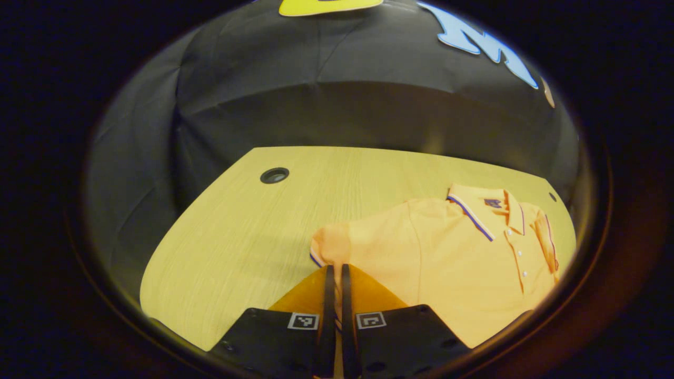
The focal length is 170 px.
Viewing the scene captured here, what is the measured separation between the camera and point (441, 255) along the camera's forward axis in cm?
15.4

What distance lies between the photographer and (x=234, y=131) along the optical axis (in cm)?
42.3

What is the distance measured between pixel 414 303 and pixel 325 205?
0.593 ft

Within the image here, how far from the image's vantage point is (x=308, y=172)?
0.309 m

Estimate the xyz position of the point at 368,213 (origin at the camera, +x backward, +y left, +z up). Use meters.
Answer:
(-0.221, -0.043, -0.030)

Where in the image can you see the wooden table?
(236, 236)

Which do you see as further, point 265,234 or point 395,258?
point 265,234

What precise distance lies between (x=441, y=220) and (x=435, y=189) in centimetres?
8.5

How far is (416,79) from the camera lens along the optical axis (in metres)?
0.263

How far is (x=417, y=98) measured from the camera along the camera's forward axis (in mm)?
294

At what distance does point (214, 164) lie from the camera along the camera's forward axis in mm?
519

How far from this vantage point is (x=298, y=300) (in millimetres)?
82

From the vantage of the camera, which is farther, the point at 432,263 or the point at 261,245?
the point at 261,245

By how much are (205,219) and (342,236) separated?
0.219 meters

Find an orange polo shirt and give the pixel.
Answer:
(447,252)

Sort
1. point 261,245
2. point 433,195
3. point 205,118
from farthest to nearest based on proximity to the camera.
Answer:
1. point 205,118
2. point 433,195
3. point 261,245

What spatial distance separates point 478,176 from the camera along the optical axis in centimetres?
29.4

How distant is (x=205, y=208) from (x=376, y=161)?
0.351 metres

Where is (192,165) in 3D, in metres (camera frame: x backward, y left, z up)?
(-0.532, 0.631, 0.141)
